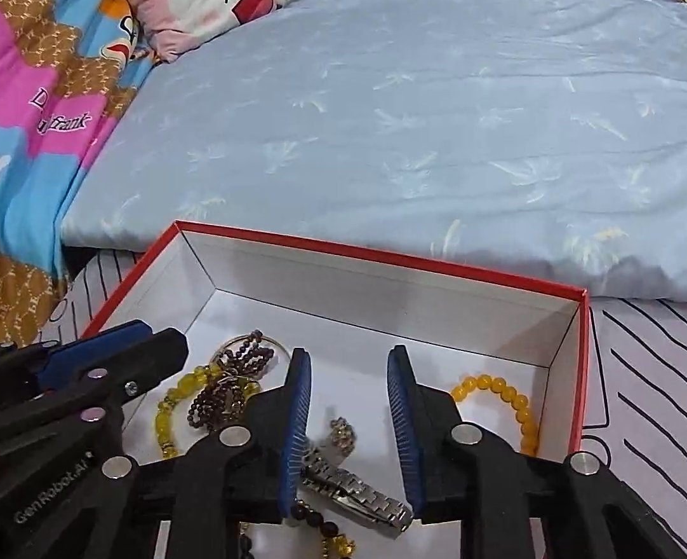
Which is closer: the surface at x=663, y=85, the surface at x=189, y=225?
The surface at x=189, y=225.

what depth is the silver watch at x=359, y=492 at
16.0 cm.

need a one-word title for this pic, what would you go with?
Jewelry

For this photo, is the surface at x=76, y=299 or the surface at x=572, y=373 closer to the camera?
The surface at x=572, y=373.

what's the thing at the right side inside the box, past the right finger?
It's a bracelet of round orange-yellow beads.

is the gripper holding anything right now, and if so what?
Nothing clearly held, jaws are open

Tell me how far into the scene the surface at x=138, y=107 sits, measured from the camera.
47.0 cm.

